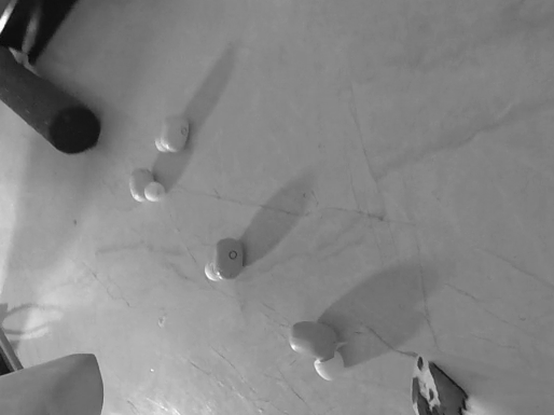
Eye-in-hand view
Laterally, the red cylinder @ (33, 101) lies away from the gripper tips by 171 mm to the left.
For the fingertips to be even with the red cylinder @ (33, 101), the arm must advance 265 mm.
